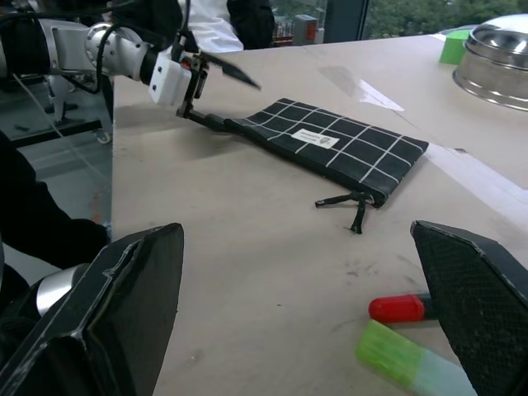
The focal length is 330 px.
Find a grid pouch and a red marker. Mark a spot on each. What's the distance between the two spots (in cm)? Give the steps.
Grid pouch: at (367, 158), depth: about 35.0 cm
Red marker: at (411, 307), depth: about 21.1 cm
Difference across the image: about 11.5 cm
Depth difference = 35.0 - 21.1 = 13.9 cm
Distance = sqrt(difference across the image^2 + depth difference^2) = sqrt(11.5^2 + 13.9^2) = 18.0 cm
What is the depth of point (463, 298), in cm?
7.6
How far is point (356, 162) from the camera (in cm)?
34.3
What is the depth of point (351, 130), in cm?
40.0
